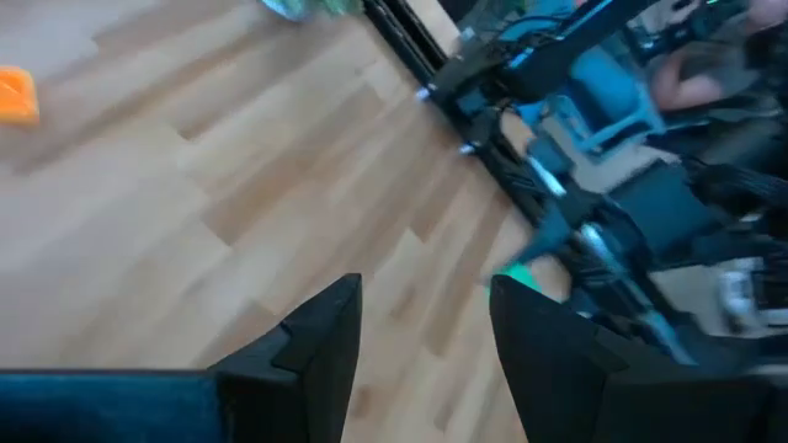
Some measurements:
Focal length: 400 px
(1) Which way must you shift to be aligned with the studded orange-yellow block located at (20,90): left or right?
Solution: Left
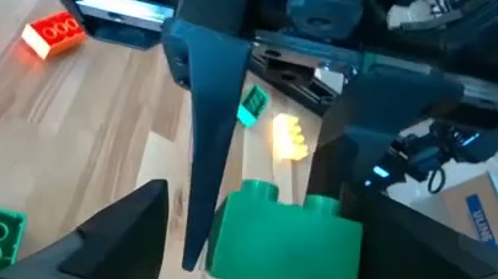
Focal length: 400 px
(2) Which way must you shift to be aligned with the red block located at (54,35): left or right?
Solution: Left
